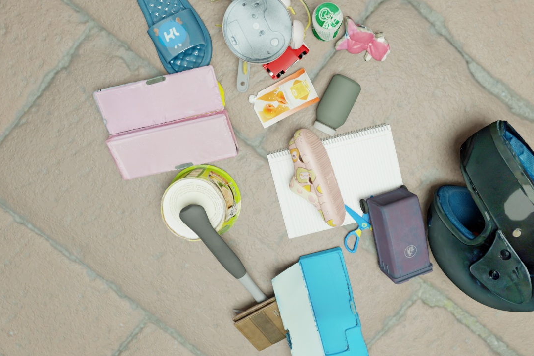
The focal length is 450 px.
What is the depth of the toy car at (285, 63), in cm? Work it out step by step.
Opposite edges: (268, 73), (306, 46)
True span parallel to the image plane ~ 8.9 cm
Span in pixels = sqrt((306 - 268)**2 + (73 - 46)**2) = 47 px
Depth = focal length * true span / span in pixels = 450 * 8.9 / 47 = 85.2 cm
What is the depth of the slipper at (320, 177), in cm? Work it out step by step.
Opposite edges: (300, 128), (332, 227)
True span parallel to the image plane ~ 19.5 cm
Span in pixels = sqrt((332 - 300)**2 + (227 - 128)**2) = 104 px
Depth = focal length * true span / span in pixels = 450 * 19.5 / 104 = 84.4 cm
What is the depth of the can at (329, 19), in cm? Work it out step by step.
Opposite edges: (327, 2), (327, 41)
True span parallel to the image plane ~ 7.0 cm
Span in pixels = 41 - 2 = 39 px
Depth = focal length * true span / span in pixels = 450 * 7.0 / 39 = 80.8 cm
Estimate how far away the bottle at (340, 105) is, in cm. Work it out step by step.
Opposite edges: (349, 77), (322, 132)
True span parallel to the image plane ~ 11.4 cm
Span in pixels = sqrt((349 - 322)**2 + (132 - 77)**2) = 61 px
Depth = focal length * true span / span in pixels = 450 * 11.4 / 61 = 84.1 cm
